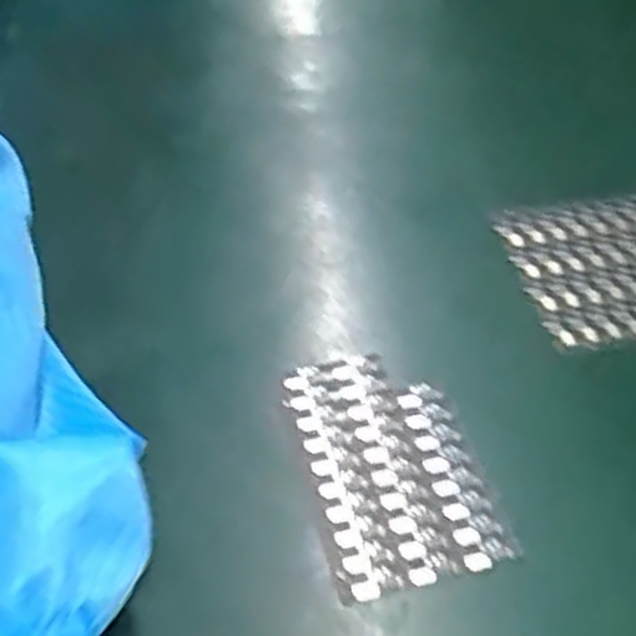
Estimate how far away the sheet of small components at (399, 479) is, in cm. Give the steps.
Edges: (362, 355), (428, 586)
True span ≈ 8.8 cm
Span in pixels = √((428 - 362)² + (586 - 355)²) = 240 px
Focal length ≈ 980 px
Distance from the camera = focal length · true span / span in pixels = 980 · 8.8 / 240 = 35.9 cm
